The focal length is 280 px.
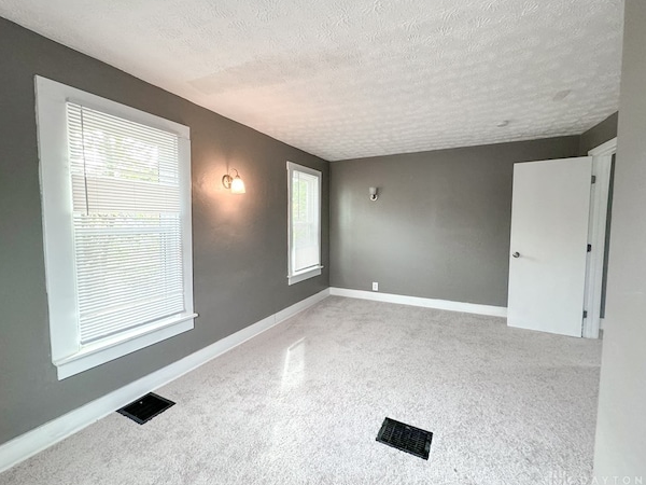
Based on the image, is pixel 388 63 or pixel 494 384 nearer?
pixel 388 63

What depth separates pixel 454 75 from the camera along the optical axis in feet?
6.56

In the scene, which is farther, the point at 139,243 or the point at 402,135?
the point at 402,135

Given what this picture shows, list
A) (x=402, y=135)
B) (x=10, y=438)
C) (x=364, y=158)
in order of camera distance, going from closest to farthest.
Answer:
(x=10, y=438), (x=402, y=135), (x=364, y=158)

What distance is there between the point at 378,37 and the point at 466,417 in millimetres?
2478

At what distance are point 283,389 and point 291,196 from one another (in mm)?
2450

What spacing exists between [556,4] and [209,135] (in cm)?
255

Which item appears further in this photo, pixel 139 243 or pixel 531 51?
pixel 139 243

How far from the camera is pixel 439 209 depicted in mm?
4184

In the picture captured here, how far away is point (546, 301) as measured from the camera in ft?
11.2

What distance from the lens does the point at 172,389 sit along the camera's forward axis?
225 centimetres

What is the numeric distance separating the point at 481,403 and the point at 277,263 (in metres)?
2.55

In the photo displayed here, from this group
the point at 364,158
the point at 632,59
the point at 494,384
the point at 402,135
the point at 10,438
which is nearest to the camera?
the point at 632,59

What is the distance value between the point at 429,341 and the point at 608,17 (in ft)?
9.32

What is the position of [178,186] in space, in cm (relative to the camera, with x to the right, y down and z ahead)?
(-123, -47, 236)

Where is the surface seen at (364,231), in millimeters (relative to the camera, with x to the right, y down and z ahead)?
(698, -191, 4731)

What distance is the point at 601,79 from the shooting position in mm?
2027

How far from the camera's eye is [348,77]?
2.02 m

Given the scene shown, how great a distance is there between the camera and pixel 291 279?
3.94 metres

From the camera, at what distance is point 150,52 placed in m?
1.74

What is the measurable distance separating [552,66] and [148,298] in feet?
10.9

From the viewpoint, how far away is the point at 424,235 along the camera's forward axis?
4.31 metres

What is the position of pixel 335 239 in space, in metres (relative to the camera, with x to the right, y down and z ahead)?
(0.22, -0.05, 4.96)
